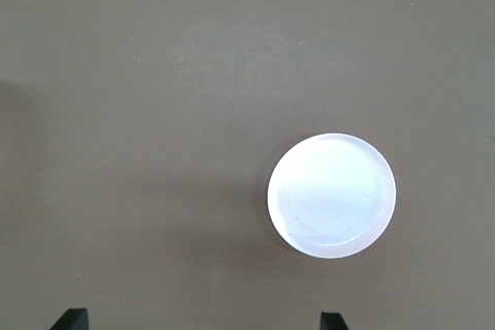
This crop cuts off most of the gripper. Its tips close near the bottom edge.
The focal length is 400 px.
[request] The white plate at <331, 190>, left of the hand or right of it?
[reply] Right.
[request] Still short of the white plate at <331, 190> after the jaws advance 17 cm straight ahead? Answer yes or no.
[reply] Yes.
